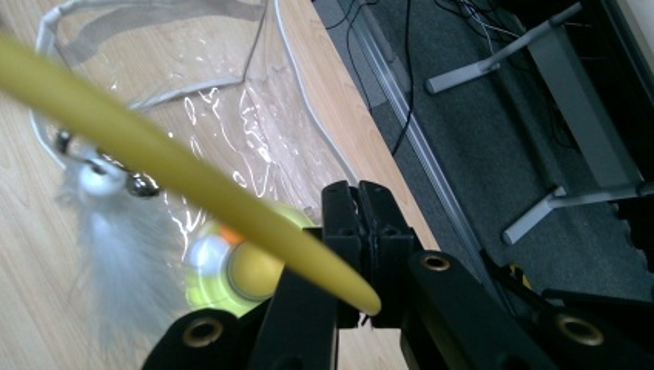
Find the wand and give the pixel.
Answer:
(155, 165)

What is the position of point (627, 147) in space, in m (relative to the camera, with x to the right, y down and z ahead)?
(1.225, -0.153, 1.357)

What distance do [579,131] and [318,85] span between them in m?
1.428

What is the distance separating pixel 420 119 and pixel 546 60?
0.590 m

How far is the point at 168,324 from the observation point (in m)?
0.402

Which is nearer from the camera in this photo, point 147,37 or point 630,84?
point 147,37

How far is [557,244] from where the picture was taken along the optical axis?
5.431 feet

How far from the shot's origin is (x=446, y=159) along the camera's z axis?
4.850 ft

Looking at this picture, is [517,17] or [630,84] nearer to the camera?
[630,84]

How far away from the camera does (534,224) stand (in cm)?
157.7

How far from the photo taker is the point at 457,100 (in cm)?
156.3

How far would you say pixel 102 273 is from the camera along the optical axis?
1.263 ft

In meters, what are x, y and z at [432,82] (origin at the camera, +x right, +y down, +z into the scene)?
(0.473, -0.455, 1.489)

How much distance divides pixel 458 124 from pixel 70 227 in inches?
59.37

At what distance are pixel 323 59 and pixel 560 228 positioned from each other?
5.562 feet

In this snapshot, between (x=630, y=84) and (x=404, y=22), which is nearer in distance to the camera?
(x=630, y=84)

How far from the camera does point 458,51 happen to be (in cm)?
163.0

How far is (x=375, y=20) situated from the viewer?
4.823ft
